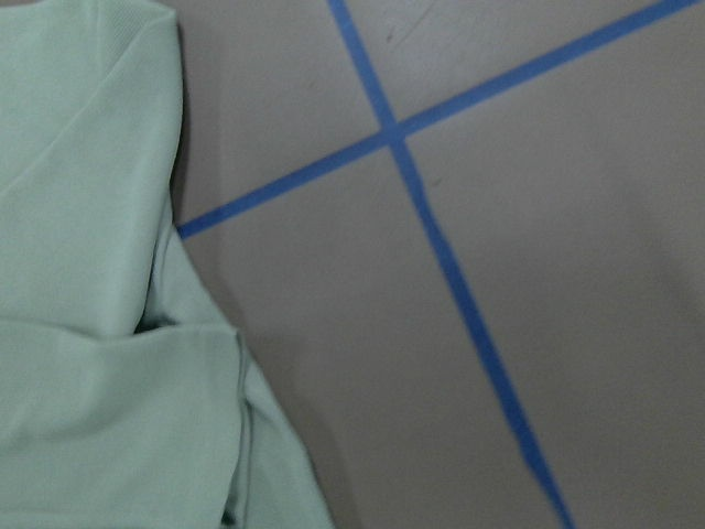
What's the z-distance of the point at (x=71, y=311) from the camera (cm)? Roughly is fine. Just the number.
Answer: 33
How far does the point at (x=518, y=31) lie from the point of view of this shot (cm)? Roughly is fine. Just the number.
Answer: 28
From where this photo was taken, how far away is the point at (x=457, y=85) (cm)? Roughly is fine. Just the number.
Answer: 29
